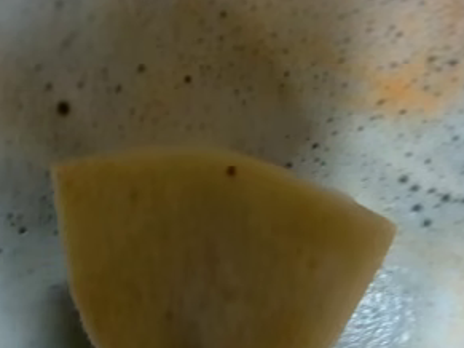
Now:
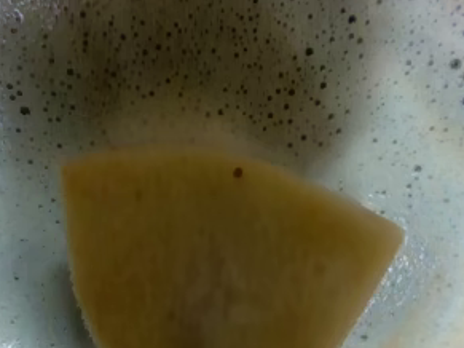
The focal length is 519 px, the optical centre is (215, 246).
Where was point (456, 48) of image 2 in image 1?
[403, 167]
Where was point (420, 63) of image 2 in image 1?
[374, 179]
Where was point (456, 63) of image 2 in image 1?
[404, 178]
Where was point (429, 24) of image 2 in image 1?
[371, 153]
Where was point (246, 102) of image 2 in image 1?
hidden
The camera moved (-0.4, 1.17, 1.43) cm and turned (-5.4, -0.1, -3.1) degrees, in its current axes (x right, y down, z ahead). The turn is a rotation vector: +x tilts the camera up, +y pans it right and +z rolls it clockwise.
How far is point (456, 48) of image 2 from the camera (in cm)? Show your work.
Same point in image 1: (403, 167)
Lens distortion: small
Without the rotation = (403, 167) rotated by (5.4, 0.1, 3.1) degrees = (413, 127)
Shift in y = 127 - 48 = 79 px
Pixels from centre = 127 - 246 = -119 px
Depth = (focal length * move down - pixels from centre * move ahead) / shift = (519 * 1.17 - (-119) * 1.43) / 79 = (607.23 - (-170.17)) / 79 = 777.4 / 79 = 9.8 cm
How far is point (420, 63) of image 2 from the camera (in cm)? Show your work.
Same point in image 1: (374, 179)
Lens distortion: small
Without the rotation = (374, 179) rotated by (5.4, 0.1, 3.1) degrees = (382, 137)
Shift in y = 137 - 63 = 74 px
Pixels from centre = 137 - 246 = -109 px
Depth = (focal length * move down - pixels from centre * move ahead) / shift = (519 * 1.17 - (-109) * 1.43) / 74 = (607.23 - (-155.87)) / 74 = 763.1 / 74 = 10.3 cm
